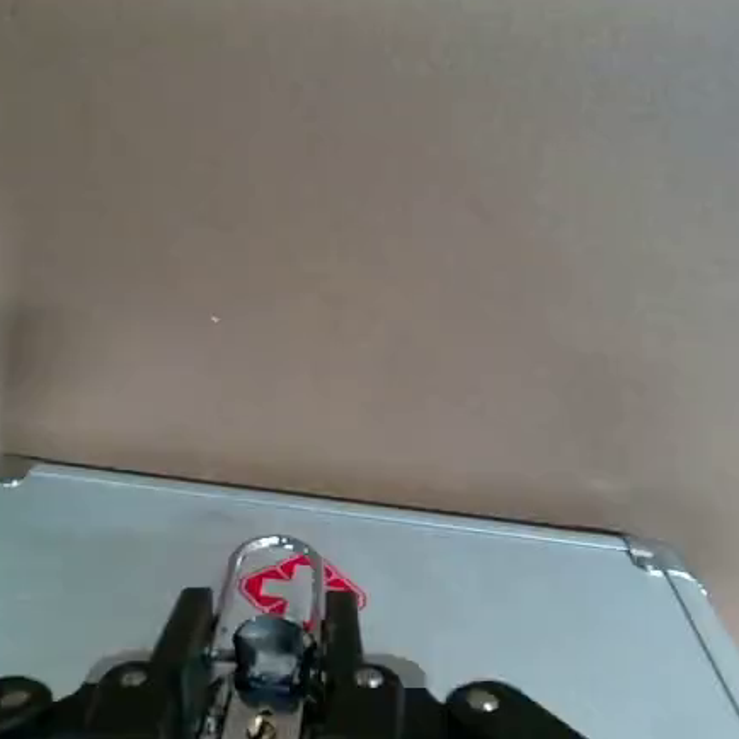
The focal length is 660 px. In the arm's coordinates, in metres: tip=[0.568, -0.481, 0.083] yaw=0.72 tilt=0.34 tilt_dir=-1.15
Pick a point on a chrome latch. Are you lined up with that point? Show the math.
Chrome latch: at (261, 729)
Spot straight below the gripper: (271, 625)
Gap right in the picture ≈ 0.003 m
Gap up in the picture ≈ 0.004 m
Picture right, in the arm's axes = (cos(yaw), sin(yaw)) = (cos(0.72), sin(0.72)) = (0.752, 0.659)
Picture up, in the arm's axes = (-sin(yaw), cos(yaw)) = (-0.659, 0.752)
Move = gap right × picture right + gap up × picture up = 0.003 × (0.752, 0.659) + 0.004 × (-0.659, 0.752) = (0.000, 0.005) m
New position = tip + move = (0.568, -0.481) + (0.000, 0.005) = (0.568, -0.476) m
Distance to move = √(0.000² + 0.005²) = 0.005 m
Lined up (within 0.02 m)? 0.005 < 0.02, so yes
